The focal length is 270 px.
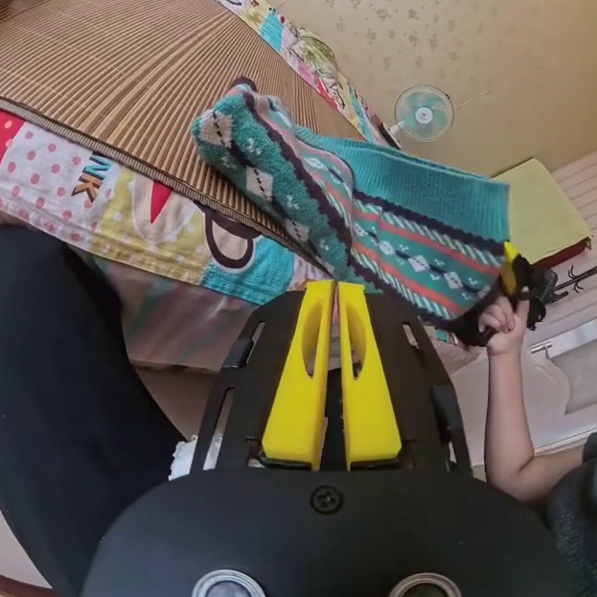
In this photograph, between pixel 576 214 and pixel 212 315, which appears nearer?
pixel 212 315

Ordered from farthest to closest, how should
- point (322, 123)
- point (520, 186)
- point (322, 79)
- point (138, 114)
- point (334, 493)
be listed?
point (520, 186)
point (322, 79)
point (322, 123)
point (138, 114)
point (334, 493)

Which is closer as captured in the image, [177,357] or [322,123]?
[177,357]

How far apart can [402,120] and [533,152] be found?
1758mm

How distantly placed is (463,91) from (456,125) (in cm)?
33.8

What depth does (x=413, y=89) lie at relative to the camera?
57.44 inches

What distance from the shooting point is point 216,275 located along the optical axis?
0.354 m

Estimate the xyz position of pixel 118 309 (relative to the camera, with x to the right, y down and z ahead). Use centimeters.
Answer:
(-24.9, 1.7, 33.3)

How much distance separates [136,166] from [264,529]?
35.4 cm

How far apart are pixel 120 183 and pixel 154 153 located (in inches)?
2.63

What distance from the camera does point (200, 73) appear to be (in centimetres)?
43.2

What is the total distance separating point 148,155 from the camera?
0.944 feet

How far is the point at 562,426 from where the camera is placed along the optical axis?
1.875m

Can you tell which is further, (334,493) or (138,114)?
(138,114)

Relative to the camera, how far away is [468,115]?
1734 mm

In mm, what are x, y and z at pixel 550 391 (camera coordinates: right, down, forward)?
(2757, 1087, 2061)

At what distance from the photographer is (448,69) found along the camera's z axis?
1.412m

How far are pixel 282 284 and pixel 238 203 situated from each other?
0.137 metres

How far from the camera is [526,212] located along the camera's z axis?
201.3cm

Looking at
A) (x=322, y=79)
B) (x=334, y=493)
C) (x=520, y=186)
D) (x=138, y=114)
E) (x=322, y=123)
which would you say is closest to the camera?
(x=334, y=493)

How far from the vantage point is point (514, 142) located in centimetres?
187.1

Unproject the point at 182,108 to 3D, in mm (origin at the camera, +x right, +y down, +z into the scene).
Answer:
(-202, -305, 363)

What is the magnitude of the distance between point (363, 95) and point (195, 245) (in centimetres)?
214.3
